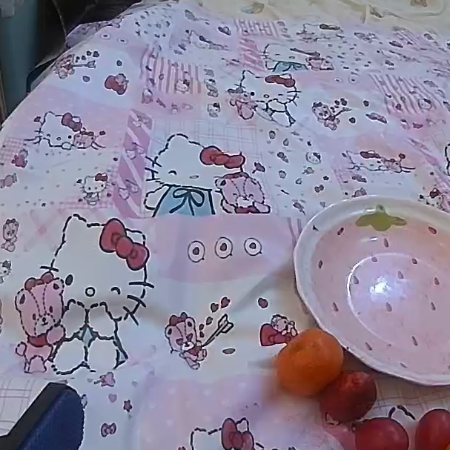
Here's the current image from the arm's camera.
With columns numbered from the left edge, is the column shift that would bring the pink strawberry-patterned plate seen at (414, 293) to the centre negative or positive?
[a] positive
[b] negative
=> [b]
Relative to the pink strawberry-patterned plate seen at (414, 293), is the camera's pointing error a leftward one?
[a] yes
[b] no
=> [a]
